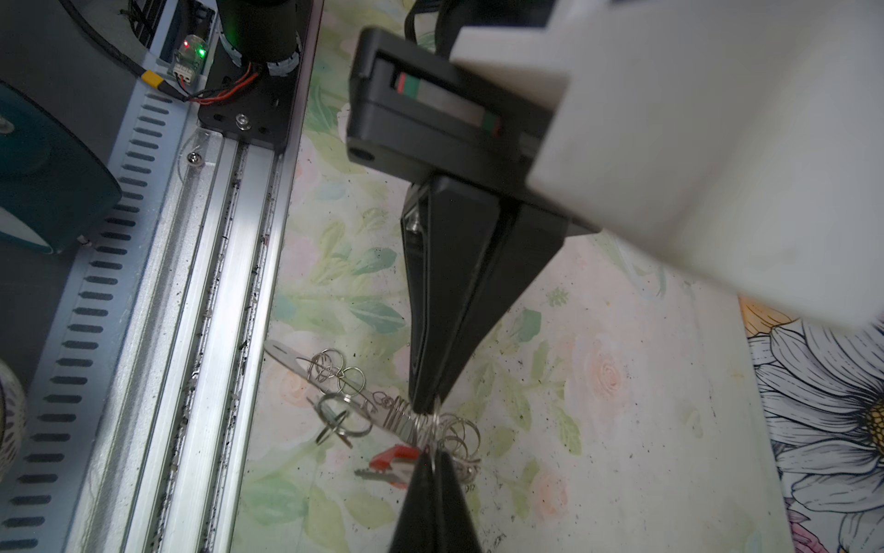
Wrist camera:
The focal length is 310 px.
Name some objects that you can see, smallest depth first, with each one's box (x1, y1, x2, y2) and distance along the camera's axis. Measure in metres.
- silver metal strip: [66, 112, 224, 552]; 0.197 m
- silver metal strip: [124, 139, 238, 553]; 0.203 m
- silver metal strip: [159, 146, 274, 553]; 0.219 m
- silver metal strip: [209, 0, 324, 553]; 0.220 m

